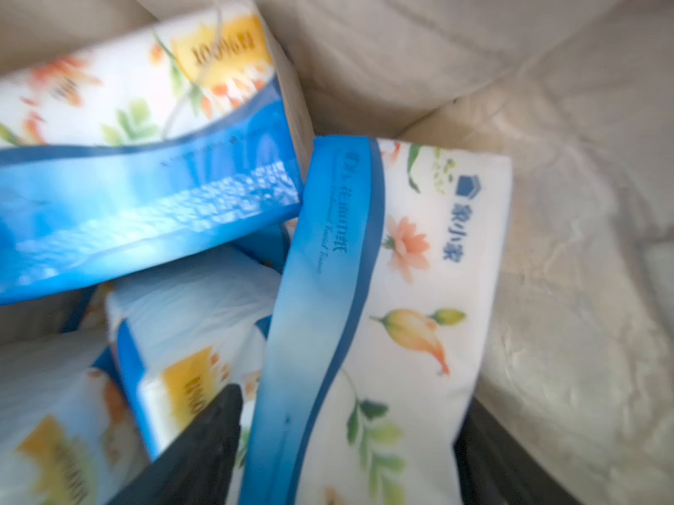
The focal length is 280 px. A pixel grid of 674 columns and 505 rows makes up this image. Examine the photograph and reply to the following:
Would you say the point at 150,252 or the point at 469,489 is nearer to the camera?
the point at 469,489

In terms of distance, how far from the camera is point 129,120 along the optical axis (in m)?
0.091

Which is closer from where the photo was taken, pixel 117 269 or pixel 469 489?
pixel 469 489

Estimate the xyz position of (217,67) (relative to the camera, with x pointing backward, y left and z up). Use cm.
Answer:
(-8.9, 3.8, 5.5)

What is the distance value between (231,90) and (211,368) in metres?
0.090

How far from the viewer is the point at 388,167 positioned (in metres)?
0.086

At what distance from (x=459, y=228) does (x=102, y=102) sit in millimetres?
118

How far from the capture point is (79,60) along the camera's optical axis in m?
0.093

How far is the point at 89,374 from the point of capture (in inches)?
4.85

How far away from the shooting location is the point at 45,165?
0.093 meters

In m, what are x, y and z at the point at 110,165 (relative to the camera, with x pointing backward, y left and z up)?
(-0.093, 0.074, 0.027)

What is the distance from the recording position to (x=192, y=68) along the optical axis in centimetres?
8.9

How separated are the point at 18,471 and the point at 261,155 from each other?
122mm

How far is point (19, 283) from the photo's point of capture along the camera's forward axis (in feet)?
0.349

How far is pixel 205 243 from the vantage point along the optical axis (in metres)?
0.104

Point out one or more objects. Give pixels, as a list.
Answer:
- tissues [418, 283]

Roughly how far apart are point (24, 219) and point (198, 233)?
0.186 feet
